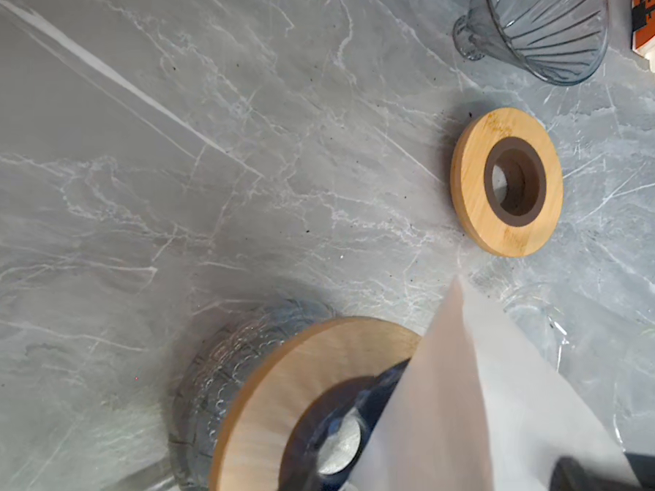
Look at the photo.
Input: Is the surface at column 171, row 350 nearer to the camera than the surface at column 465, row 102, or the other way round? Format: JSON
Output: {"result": "surface at column 171, row 350"}
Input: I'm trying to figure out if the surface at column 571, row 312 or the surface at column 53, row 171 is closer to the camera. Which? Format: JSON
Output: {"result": "surface at column 53, row 171"}
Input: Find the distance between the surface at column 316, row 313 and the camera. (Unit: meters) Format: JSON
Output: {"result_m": 0.302}
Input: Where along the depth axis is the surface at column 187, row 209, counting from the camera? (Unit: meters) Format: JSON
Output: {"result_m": 0.278}
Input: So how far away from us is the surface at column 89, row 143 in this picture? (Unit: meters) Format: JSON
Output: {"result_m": 0.262}
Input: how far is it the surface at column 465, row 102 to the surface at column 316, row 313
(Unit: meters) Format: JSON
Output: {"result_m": 0.177}
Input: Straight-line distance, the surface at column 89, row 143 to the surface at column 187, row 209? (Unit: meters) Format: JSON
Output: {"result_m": 0.051}
